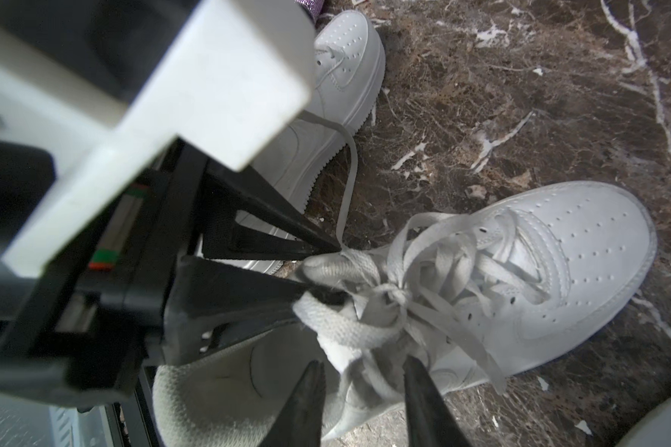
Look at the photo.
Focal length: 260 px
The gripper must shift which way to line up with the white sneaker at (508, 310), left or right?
Right
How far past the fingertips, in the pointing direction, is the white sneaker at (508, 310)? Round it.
4 cm
